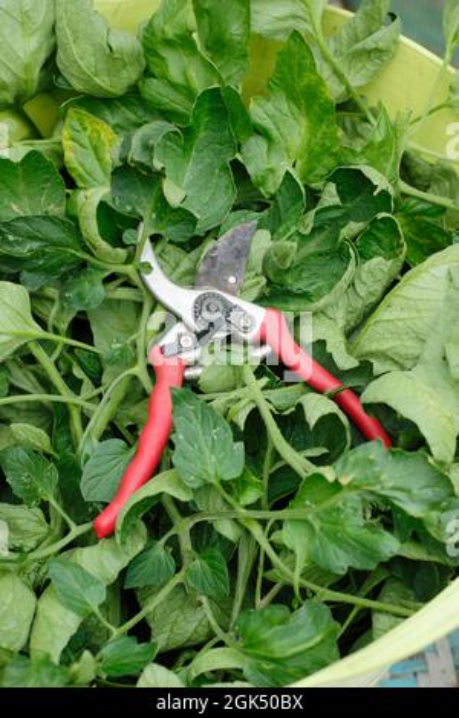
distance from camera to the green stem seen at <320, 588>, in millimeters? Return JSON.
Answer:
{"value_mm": 882}
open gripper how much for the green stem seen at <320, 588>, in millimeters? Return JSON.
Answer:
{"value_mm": 5}
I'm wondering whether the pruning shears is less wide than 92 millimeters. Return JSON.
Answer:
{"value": false}
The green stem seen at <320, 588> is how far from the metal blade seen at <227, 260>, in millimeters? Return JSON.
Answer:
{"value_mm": 217}
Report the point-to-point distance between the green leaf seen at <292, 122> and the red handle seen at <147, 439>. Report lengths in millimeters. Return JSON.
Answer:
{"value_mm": 237}
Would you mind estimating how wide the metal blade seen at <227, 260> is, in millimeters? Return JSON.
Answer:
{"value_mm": 24}
